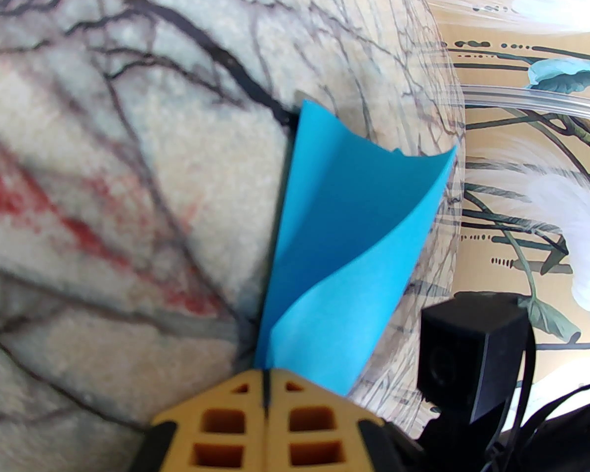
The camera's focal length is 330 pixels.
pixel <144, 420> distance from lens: 6.4 cm
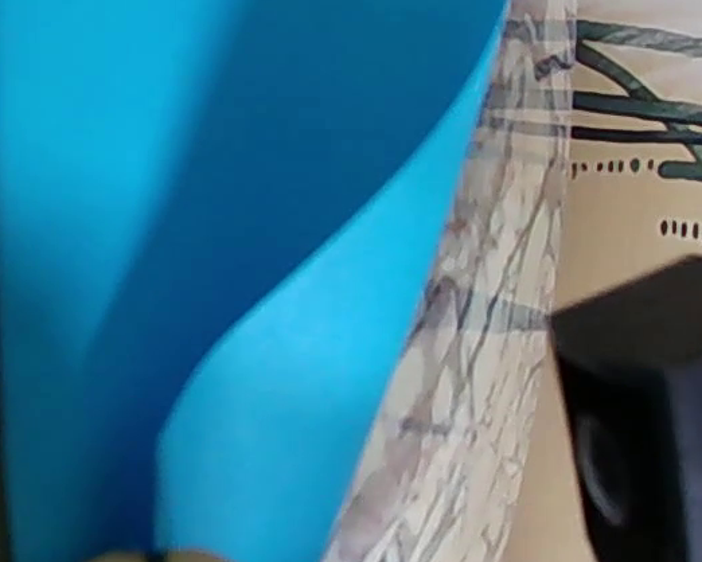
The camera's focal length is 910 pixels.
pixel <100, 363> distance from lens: 8.4 cm
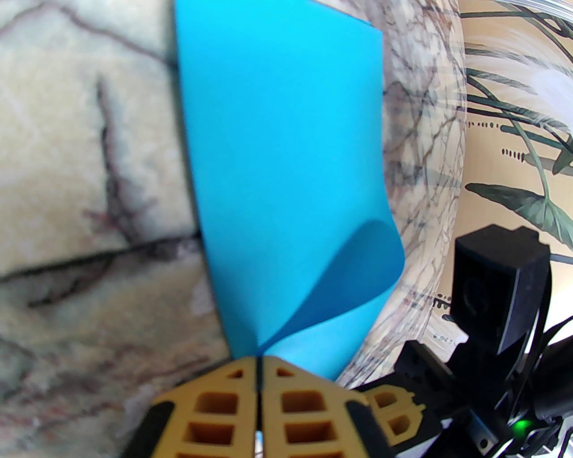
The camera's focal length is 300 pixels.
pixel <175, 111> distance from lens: 5.4 cm
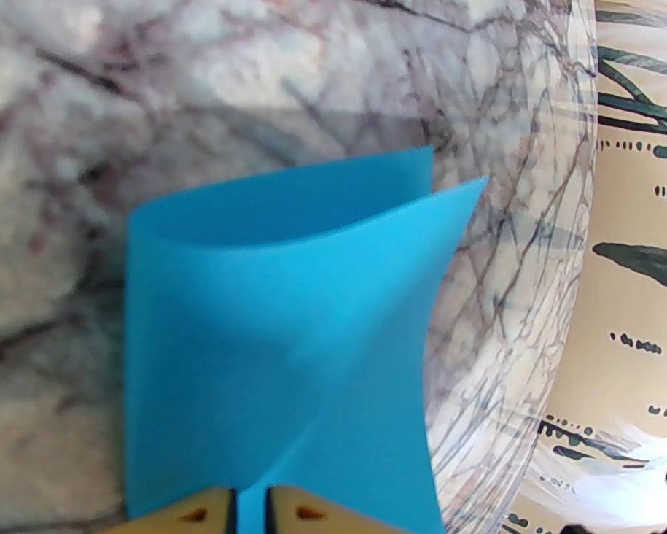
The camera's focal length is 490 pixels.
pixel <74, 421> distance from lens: 6.0 cm
